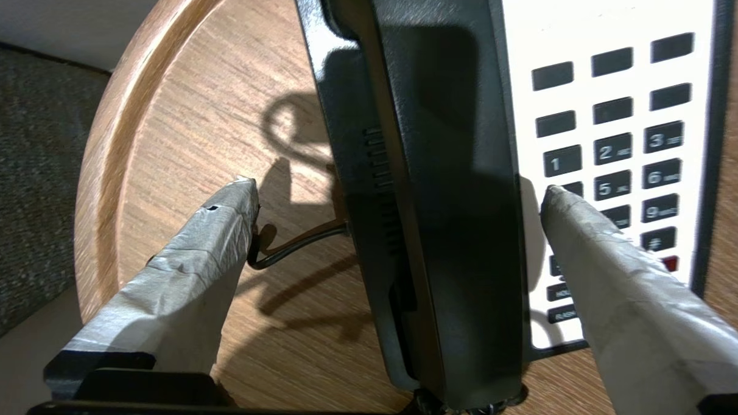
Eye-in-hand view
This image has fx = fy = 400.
Depth reading at the handset at (454, 202)?
The handset at (454, 202) has a depth from the camera of 12.3 centimeters.
I'm trying to figure out if the keys at (617, 147) or the point at (321, 337) is closer to the camera. Which?
Of the two, the keys at (617, 147) and the point at (321, 337), the one nearest the camera is the keys at (617, 147).
Which is further into the scene, the point at (611, 149) or the point at (645, 394)?
Looking at the point at (611, 149) and the point at (645, 394), the one further back is the point at (611, 149).
what is distance between the handset at (454, 202) and the keys at (617, 147)
The keys at (617, 147) lies at a distance from the handset at (454, 202) of about 6.0 centimeters.
Camera distance of the point at (321, 355)?
The distance between the lens and the point at (321, 355) is 21.5 centimeters.
How far is the point at (321, 355) to the point at (321, 337)?
Between the point at (321, 355) and the point at (321, 337), the distance is 1.1 centimeters.
